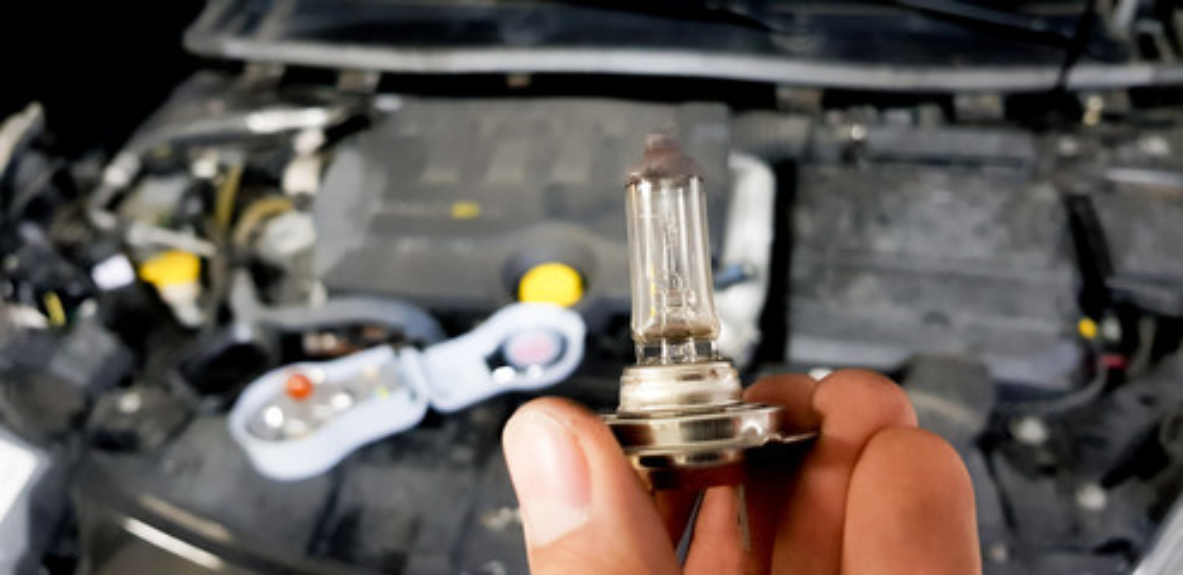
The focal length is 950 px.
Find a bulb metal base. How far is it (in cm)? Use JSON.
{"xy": [693, 425], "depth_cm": 12.0}
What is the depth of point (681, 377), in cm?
13.1
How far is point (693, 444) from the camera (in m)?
0.119
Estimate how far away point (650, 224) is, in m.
0.165
